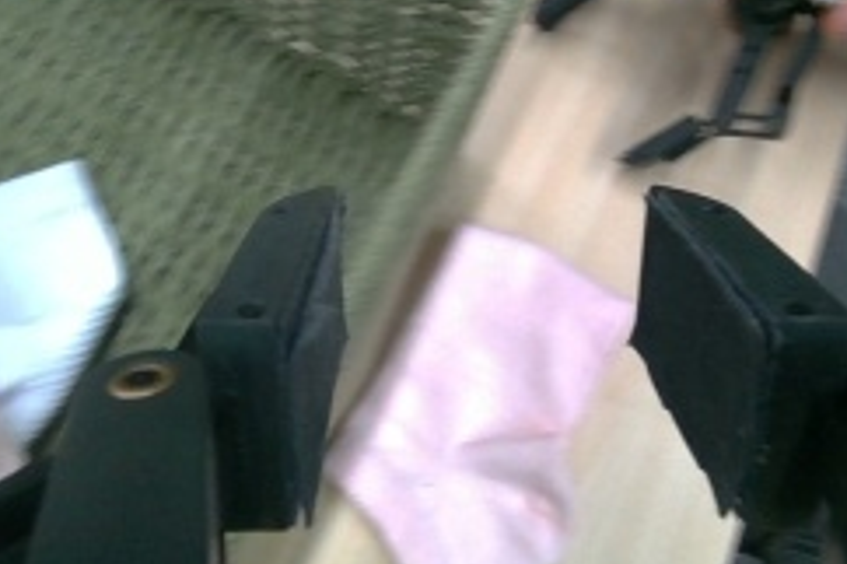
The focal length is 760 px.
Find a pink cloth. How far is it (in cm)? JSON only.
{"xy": [491, 394], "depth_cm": 30.9}
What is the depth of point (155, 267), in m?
0.296
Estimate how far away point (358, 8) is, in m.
0.293
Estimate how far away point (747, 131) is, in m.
0.333
